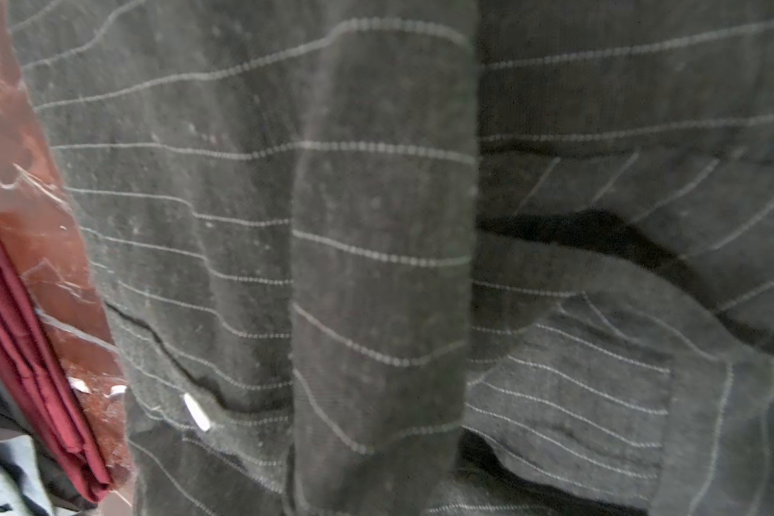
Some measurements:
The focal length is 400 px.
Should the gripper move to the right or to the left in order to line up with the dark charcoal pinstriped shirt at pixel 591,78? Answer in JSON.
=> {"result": "right"}
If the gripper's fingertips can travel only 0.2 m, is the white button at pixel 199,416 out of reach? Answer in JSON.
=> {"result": false}
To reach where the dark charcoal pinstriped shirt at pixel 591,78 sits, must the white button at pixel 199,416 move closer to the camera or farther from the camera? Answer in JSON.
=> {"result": "closer"}
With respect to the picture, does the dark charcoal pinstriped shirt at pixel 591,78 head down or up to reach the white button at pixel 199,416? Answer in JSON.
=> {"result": "down"}
